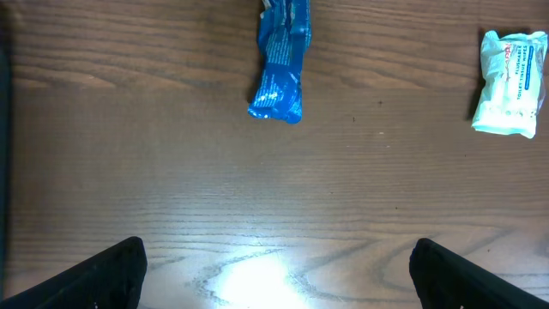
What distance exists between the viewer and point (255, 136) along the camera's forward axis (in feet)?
1.007

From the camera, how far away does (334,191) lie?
0.323 meters

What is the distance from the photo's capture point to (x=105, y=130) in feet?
0.935

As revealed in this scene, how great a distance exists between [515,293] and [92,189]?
332 mm

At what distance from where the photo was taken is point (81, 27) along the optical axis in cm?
27.7

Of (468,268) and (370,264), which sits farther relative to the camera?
(370,264)

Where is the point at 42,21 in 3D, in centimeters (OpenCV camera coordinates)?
(-23.2, -13.1, 27.2)

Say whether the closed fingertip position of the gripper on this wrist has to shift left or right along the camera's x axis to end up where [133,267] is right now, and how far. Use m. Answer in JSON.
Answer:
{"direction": "left", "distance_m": 0.047}

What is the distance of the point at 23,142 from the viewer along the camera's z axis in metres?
0.275

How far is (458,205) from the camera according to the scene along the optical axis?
0.347m

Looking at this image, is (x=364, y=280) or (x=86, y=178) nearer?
(x=86, y=178)

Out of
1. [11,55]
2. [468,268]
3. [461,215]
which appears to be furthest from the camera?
[461,215]

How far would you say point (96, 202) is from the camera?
287 millimetres

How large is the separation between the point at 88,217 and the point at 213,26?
0.239m

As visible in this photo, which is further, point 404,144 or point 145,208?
point 404,144

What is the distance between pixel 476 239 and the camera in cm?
35.3

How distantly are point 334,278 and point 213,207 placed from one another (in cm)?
16.6

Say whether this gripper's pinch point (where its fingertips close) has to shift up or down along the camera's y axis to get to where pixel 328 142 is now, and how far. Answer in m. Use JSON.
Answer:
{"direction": "up", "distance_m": 0.048}

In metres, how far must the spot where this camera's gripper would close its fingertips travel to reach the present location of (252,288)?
0.250

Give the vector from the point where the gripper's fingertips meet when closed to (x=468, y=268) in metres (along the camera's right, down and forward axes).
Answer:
(0.051, -0.004, -0.024)

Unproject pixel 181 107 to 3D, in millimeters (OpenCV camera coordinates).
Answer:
(-102, -50, 295)

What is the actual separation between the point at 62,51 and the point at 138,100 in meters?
0.086

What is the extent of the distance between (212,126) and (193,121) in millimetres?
20

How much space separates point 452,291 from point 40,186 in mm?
352

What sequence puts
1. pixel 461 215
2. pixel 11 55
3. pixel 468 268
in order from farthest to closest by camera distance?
pixel 461 215 → pixel 11 55 → pixel 468 268

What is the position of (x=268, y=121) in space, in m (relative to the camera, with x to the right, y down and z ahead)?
(-0.010, -0.037, 0.308)

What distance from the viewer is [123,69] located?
11.20 inches
